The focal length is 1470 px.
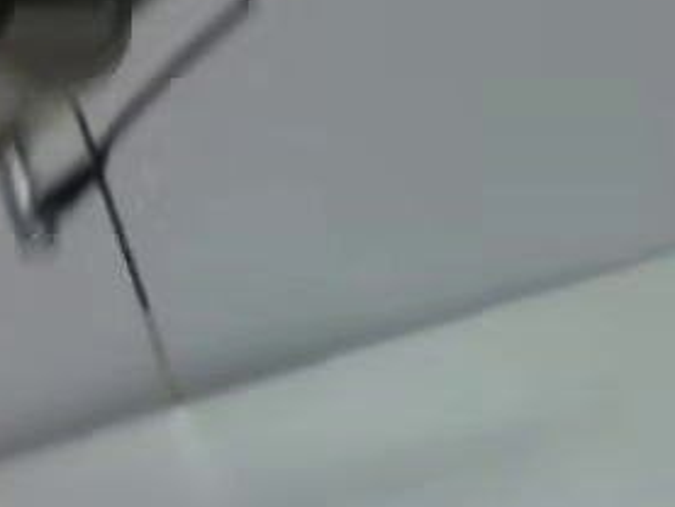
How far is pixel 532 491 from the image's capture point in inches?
23.83

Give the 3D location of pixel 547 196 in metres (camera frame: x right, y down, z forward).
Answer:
(0.117, -0.033, 0.825)

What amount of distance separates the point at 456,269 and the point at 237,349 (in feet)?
0.43

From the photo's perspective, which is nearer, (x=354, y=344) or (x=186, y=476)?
(x=186, y=476)

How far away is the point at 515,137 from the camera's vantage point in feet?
2.67

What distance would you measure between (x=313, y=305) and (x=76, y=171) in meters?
0.14

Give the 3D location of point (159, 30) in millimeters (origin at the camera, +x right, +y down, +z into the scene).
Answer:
(-89, -112, 776)

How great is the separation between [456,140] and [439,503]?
10.14 inches

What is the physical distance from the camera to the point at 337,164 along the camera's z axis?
0.81 meters

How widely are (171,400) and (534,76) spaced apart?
268 mm

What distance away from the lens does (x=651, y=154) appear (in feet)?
2.71

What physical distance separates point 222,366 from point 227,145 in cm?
12.5

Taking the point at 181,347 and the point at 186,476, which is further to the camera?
the point at 181,347

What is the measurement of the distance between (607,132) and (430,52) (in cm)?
11.1

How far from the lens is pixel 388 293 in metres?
0.83

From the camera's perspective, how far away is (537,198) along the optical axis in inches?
32.44

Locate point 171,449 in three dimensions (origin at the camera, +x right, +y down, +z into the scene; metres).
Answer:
(-0.082, 0.098, 0.744)

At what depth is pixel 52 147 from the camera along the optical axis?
0.78 metres

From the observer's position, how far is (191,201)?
801mm

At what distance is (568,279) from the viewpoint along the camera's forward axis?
840mm
